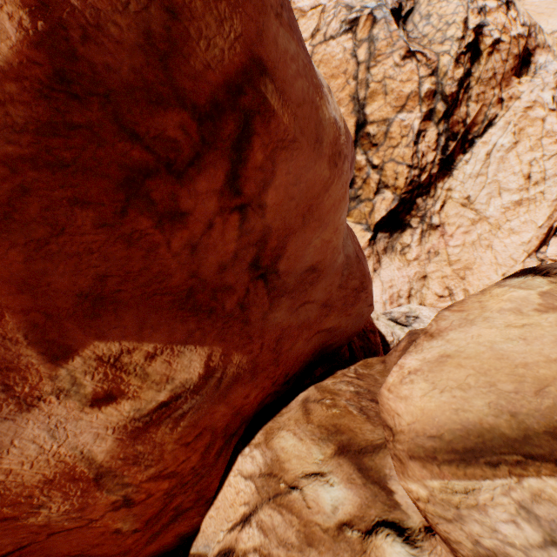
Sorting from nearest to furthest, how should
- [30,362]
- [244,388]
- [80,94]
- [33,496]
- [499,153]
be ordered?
[80,94] < [30,362] < [33,496] < [244,388] < [499,153]

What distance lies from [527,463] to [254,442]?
4.92m

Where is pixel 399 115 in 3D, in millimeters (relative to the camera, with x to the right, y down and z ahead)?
(8778, -11884, 20281)

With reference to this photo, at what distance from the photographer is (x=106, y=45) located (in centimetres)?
220

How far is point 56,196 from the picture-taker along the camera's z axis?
2.51 meters

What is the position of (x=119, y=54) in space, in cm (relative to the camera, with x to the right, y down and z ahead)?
(-129, -182, 226)

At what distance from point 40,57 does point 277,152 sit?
236 cm

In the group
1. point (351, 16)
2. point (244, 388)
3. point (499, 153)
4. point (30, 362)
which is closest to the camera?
point (30, 362)

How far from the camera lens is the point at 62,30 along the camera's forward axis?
2.03 meters

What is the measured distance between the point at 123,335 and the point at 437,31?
26.5 metres

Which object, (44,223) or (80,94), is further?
(44,223)

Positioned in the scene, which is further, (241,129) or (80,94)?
(241,129)

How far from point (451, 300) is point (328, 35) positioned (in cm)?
2280

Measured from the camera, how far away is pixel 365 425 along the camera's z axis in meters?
5.47

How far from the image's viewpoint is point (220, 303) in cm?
445

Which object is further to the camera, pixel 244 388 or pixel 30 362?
pixel 244 388

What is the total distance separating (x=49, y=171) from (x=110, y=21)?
1282 millimetres

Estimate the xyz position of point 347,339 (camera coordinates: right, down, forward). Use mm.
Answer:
(2218, 1967, 8930)

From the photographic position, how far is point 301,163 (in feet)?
13.3

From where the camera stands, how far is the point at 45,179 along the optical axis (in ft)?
7.89

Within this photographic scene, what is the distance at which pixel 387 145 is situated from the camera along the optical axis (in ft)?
69.5

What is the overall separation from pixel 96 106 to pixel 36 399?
130 inches

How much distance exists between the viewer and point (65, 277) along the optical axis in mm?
3025
